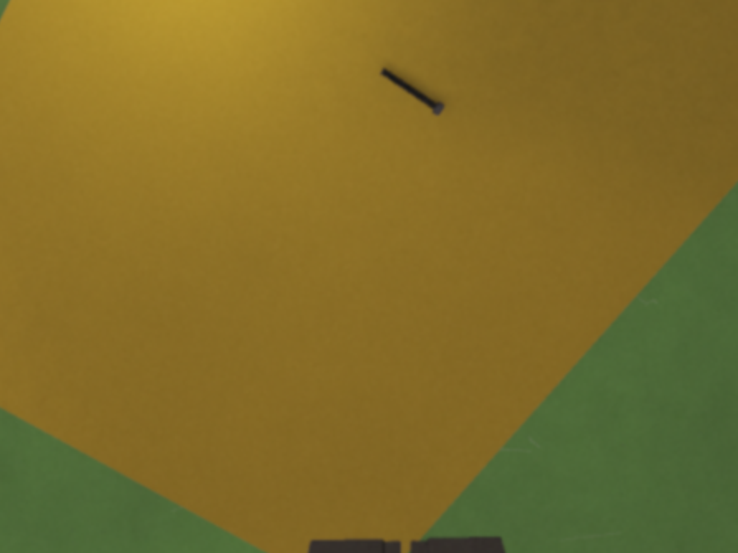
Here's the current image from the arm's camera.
Query: Could you check if the bolt seen at column 413, row 91 is closer to the camera than 9 inches? Reply YES or NO.
Result: NO
Query: Distance from camera to pixel column 610, row 352: does it exceed 31 inches? Reply YES or NO.
Result: NO
Query: Compute the depth of pixel column 529, row 458 in camera coordinates. Report lengths in inches. Digits only.
Result: 15.1
Query: Camera-wise, pixel column 476, row 197 or pixel column 111, row 489, which is closer?
Result: pixel column 476, row 197
Query: Depth to pixel column 106, row 152, please. Report lengths in inches. Digits only.
Result: 13.3
Query: Tell me the distance from the viewpoint to pixel column 497, row 296. Report lengths in inches. Digits only.
Result: 13.9
Query: Tell me how far into the scene pixel column 461, row 344 sits, measured from the camera. Report lengths in inches. Digits only.
Result: 14.3
